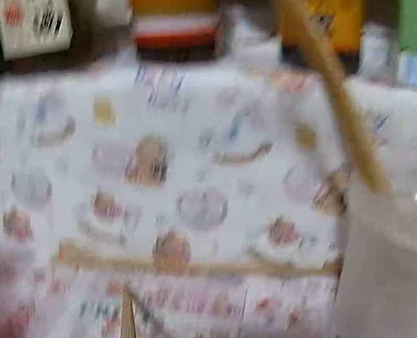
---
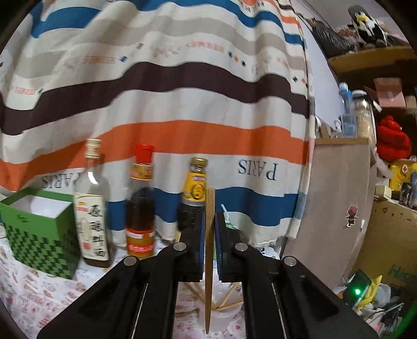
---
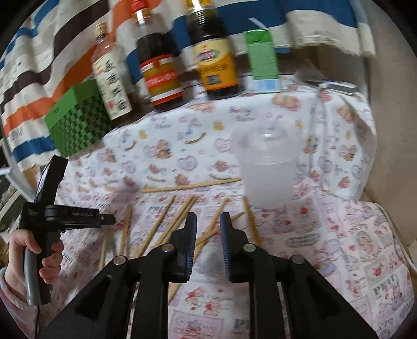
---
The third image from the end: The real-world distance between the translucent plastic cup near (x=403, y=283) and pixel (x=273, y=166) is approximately 11.4 cm.
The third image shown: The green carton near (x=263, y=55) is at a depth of 17.5 cm.
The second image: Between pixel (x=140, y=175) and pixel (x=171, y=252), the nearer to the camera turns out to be pixel (x=171, y=252).
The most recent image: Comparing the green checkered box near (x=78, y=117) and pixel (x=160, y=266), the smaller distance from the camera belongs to pixel (x=160, y=266).
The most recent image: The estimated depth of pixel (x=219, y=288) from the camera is 14.2 cm.
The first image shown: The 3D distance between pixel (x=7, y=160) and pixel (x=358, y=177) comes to 24.6 cm.
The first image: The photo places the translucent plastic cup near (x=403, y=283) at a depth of 18.3 cm.
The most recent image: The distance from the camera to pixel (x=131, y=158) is 29.5 cm.
